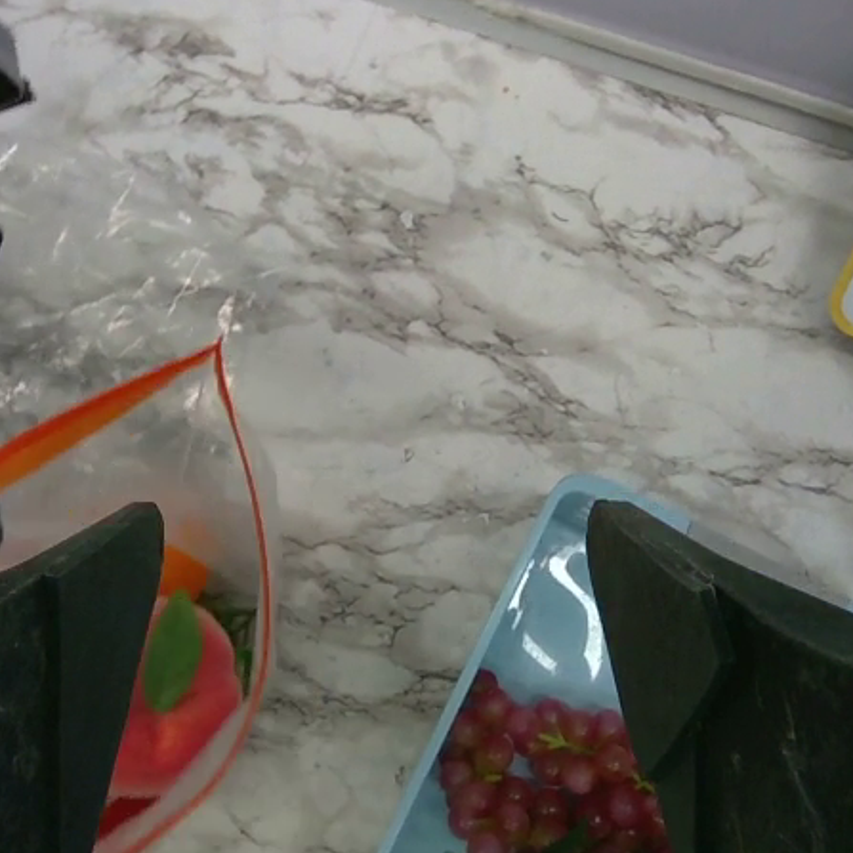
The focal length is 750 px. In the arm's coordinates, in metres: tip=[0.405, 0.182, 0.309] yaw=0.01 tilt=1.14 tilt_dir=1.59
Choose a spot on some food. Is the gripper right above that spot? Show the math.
Food: at (584, 798)
Going straight down, the gripper lands at: (402, 583)
Gap right in the image ≈ 0.091 m
Gap up in the image ≈ -0.109 m
Image right, in the arm's axes = (cos(yaw), sin(yaw)) = (cos(0.01), sin(0.01)) = (1.000, 0.010)
Image up, in the arm's axes = (-sin(yaw), cos(yaw)) = (-0.010, 1.000)
Move = gap right × image right + gap up × image up = 0.091 × (1.000, 0.010) + (-0.109) × (-0.010, 1.000) = (0.092, -0.108) m
Goal = tip + move = (0.405, 0.182) + (0.092, -0.108) = (0.497, 0.074) m
Distance to move = √(0.092² + (-0.108)²) = 0.142 m
Lined up (within 0.02 m)? 0.142 ≥ 0.02, so no
